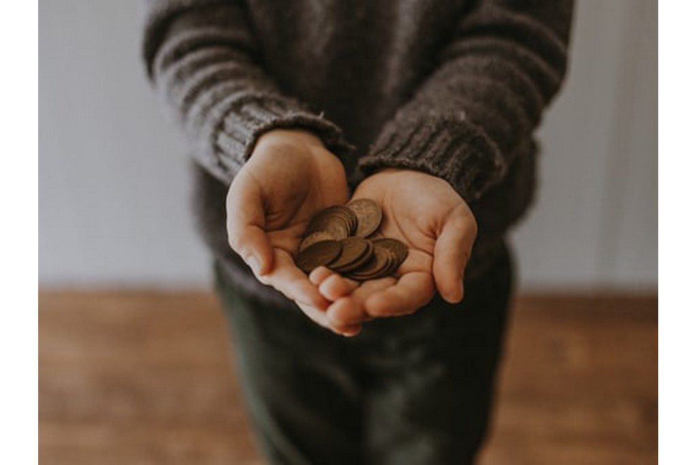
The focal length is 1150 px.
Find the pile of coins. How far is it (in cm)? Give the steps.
Pixel: (350, 243)
Edge pixels: (303, 236), (408, 250)
Apparent size = sqrt((408 - 303)**2 + (250 - 236)**2) = 106 px
Real size ~ 7.2 cm
Depth = focal length * real size / apparent size = 1150 * 7.2 / 106 = 78.1 cm
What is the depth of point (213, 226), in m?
0.95
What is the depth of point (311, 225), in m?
0.81
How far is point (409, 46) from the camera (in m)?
0.89
